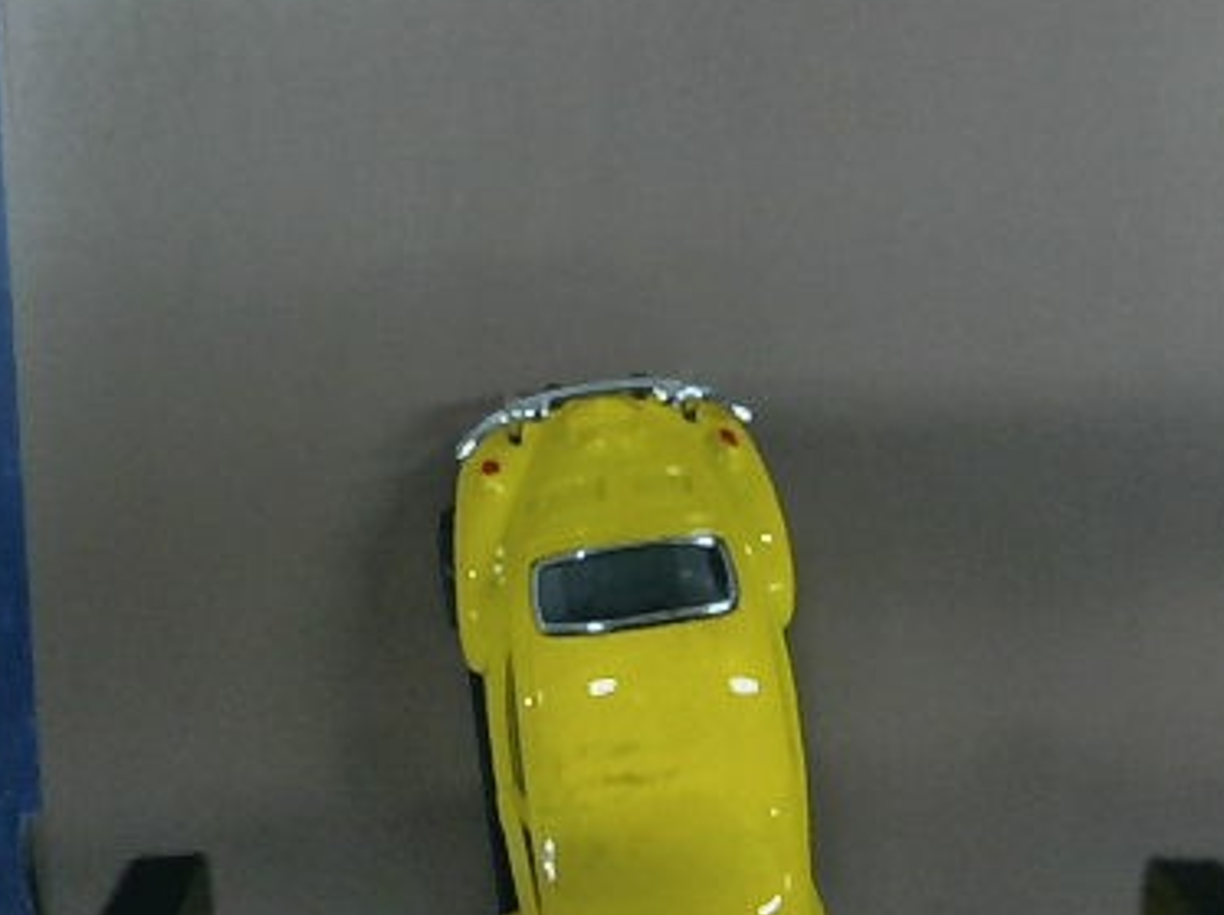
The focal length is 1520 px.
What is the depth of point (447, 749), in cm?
22.8
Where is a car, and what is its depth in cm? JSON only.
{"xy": [618, 575], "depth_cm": 19.4}
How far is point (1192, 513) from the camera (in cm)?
23.1
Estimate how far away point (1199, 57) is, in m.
0.223
